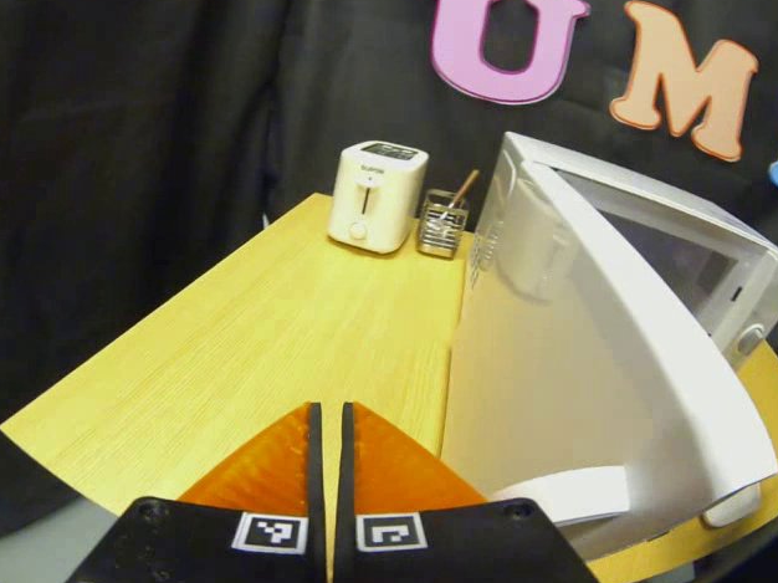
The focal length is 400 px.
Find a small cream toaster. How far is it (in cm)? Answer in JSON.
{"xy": [380, 197], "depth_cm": 59.4}
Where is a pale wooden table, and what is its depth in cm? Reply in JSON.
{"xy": [274, 343], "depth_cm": 39.6}
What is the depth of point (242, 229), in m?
0.927
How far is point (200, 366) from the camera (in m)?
0.345
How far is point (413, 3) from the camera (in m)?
0.679
